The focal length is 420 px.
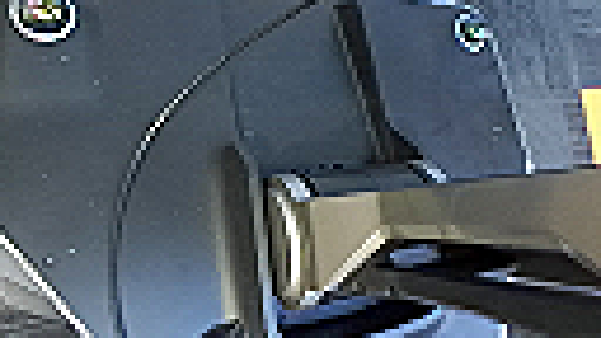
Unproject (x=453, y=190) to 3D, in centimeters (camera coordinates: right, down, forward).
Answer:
(8.0, 1.1, 22.2)

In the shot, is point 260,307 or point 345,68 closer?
point 260,307

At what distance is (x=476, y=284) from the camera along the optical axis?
0.229m

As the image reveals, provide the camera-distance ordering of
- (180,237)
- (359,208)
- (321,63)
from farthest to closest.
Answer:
(321,63)
(180,237)
(359,208)

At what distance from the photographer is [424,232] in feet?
0.794

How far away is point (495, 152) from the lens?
0.592 meters

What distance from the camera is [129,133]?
40.5cm

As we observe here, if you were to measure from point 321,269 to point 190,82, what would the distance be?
244 mm

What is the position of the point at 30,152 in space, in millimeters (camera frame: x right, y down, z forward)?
(-239, -15, 368)

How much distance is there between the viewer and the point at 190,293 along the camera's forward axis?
39.2cm

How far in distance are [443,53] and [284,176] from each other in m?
0.347

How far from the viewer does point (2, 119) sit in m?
0.365

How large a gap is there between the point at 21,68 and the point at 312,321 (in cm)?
38.7

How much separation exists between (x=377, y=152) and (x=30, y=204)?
38.1cm

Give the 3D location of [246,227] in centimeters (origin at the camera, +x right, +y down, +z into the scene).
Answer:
(-5.4, 5.9, 42.5)

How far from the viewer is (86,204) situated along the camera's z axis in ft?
1.233

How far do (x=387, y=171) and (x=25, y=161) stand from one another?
33.2 centimetres

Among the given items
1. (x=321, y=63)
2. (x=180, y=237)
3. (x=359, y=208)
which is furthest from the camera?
(x=321, y=63)

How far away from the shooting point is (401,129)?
0.536 metres

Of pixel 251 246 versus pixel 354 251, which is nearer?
pixel 354 251

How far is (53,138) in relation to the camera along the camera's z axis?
1.240ft

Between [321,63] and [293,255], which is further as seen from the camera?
[321,63]

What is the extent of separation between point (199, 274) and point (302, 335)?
0.129 m
